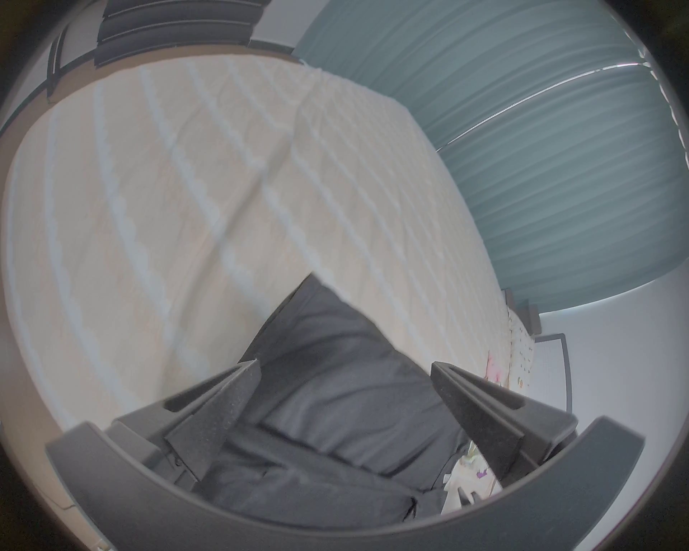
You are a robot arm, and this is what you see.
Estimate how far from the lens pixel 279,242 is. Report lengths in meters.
0.192 m
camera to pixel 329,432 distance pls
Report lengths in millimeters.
158 mm
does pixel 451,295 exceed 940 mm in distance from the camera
No
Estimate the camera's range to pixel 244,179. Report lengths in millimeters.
177 mm
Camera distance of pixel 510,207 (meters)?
1.036 m
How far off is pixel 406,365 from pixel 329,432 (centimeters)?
14.5 cm
